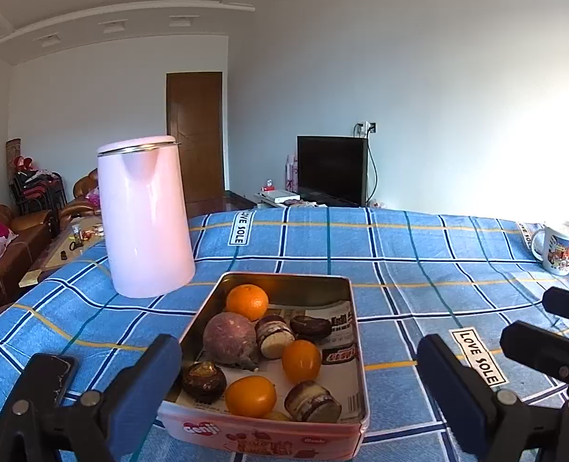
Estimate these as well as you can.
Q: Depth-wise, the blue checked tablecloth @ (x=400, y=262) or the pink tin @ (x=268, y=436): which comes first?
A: Pretty sure it's the pink tin.
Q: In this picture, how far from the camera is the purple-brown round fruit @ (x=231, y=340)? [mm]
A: The camera is 229 millimetres from the purple-brown round fruit @ (x=231, y=340).
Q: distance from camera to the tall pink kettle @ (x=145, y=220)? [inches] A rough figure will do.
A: Around 14 inches.
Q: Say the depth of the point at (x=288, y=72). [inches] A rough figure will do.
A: Maybe 99 inches.
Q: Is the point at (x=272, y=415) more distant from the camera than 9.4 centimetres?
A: yes
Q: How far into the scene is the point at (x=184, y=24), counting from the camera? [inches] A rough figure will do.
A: It's 123 inches away.
